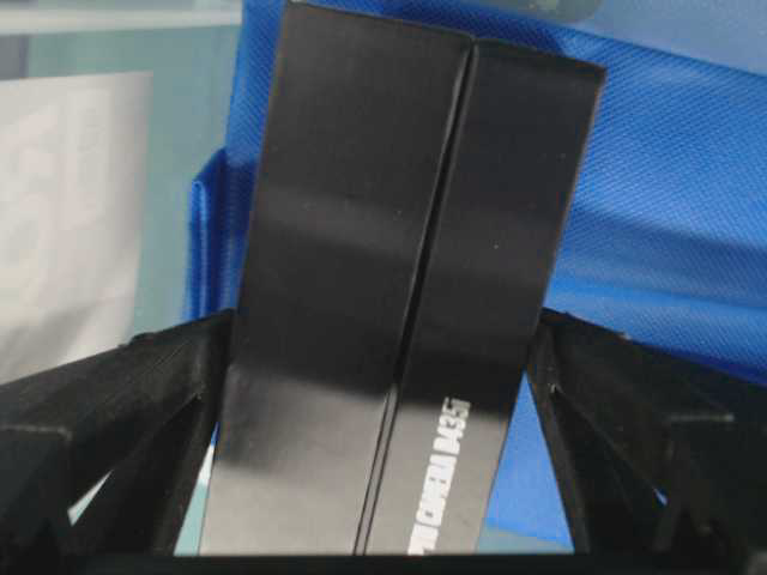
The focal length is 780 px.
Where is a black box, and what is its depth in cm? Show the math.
Position in the image: (396, 240)
Endpoints: (244, 278), (535, 328)
Apparent span = sqrt((535 - 244)^2 + (328 - 278)^2) = 295 px
True span ≈ 5.1 cm
Distance = focal length * true span / apparent span = 780 * 5.1 / 295 = 13.5 cm
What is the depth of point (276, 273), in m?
0.135
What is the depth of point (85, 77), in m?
0.146
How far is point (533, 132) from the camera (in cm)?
12.3
